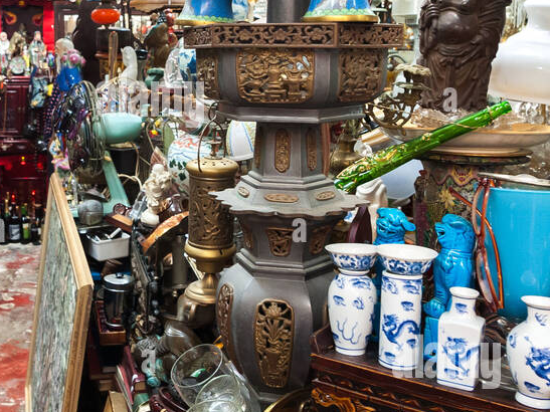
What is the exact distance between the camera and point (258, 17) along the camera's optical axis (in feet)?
8.48

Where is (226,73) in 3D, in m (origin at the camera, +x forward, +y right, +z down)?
(1.40, -0.10, -0.28)

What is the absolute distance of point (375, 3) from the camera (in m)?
3.16

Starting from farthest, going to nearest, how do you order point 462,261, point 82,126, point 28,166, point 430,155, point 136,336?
point 28,166 → point 82,126 → point 136,336 → point 430,155 → point 462,261

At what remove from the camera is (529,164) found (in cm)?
171

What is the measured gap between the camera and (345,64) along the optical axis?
4.60 ft

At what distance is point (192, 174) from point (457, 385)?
38.7 inches

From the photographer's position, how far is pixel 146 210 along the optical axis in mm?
2738

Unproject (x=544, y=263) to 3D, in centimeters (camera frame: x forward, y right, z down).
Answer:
(121, 42, 9)

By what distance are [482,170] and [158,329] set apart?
140cm

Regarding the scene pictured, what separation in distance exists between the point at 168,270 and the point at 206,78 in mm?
1151

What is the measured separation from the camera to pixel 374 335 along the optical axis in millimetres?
1261

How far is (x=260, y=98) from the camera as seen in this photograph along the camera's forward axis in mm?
1385

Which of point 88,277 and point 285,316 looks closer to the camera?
point 285,316

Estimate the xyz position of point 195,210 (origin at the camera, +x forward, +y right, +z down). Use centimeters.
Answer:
(190, -23, 1)

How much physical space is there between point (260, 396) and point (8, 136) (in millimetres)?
7773

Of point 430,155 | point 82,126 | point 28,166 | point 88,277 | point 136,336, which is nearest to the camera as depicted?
point 430,155

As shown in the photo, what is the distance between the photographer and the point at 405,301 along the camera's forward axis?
1.17m

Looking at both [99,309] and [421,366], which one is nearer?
[421,366]

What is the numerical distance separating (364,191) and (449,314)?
31.3 inches

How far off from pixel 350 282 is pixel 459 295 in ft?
0.59

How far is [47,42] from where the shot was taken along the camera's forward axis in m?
9.23
